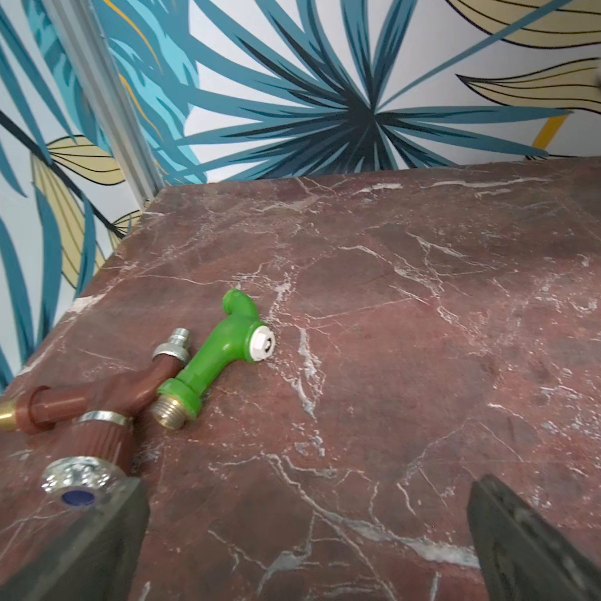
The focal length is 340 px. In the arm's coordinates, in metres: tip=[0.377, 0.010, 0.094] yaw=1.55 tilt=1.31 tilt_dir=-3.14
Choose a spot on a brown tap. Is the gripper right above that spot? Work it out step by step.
Brown tap: at (88, 411)
Spot straight below the gripper: (322, 568)
Gap right in the image: about -0.132 m
Gap up in the image: about 0.067 m
Image right, in the arm's axes = (cos(yaw), sin(yaw)) = (cos(1.55), sin(1.55)) = (0.021, 1.000)
Image up, in the arm's axes = (-sin(yaw), cos(yaw)) = (-1.000, 0.021)
Move = gap right * image right + gap up * image up = -0.132 * (0.021, 1.000) + 0.067 * (-1.000, 0.021) = (-0.070, -0.131) m
Target = tip + move = (0.377, 0.010) + (-0.070, -0.131) = (0.307, -0.121) m
Length of the move = sqrt((-0.070)^2 + (-0.131)^2) = 0.149 m
Lined up (within 0.02 m)? 0.149 >= 0.02, so no
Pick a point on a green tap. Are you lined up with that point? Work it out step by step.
Green tap: at (216, 354)
Spot straight below the gripper: (322, 568)
Gap right in the image: about -0.065 m
Gap up in the image: about 0.105 m
Image right, in the arm's axes = (cos(yaw), sin(yaw)) = (cos(1.55), sin(1.55)) = (0.021, 1.000)
Image up, in the arm's axes = (-sin(yaw), cos(yaw)) = (-1.000, 0.021)
Move = gap right * image right + gap up * image up = -0.065 * (0.021, 1.000) + 0.105 * (-1.000, 0.021) = (-0.106, -0.063) m
Target = tip + move = (0.377, 0.010) + (-0.106, -0.063) = (0.271, -0.053) m
Length of the move = sqrt((-0.106)^2 + (-0.063)^2) = 0.123 m
Lined up (within 0.02 m)? 0.123 >= 0.02, so no
